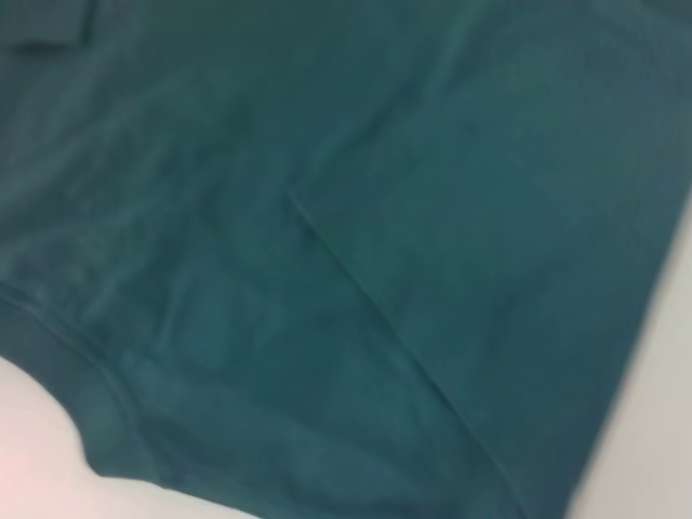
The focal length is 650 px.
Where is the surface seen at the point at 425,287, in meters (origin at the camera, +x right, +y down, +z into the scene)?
(0.031, 0.011, 0.278)

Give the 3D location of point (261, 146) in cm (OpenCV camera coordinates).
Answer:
(-4.3, -5.4, 30.7)

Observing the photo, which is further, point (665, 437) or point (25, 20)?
point (25, 20)

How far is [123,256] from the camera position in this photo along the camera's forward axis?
11.72 inches

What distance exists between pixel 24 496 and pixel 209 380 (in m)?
0.088

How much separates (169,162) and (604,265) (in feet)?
0.656

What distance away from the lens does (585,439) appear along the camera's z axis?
253mm

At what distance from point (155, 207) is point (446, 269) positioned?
137 mm

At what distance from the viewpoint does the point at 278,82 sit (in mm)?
315

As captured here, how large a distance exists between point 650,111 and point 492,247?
0.090m

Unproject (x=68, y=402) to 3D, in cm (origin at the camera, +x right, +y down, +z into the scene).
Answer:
(-12.1, 6.0, 28.1)

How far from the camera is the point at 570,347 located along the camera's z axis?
0.863 ft

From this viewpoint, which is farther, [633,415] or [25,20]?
[25,20]

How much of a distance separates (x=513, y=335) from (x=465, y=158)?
0.081 m

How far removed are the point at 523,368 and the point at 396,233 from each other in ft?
0.255

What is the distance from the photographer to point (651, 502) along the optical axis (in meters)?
0.244

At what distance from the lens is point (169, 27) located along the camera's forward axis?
0.333 meters

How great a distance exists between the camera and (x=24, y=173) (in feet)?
1.036

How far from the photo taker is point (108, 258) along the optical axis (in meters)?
0.298

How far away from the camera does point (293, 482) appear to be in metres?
0.259
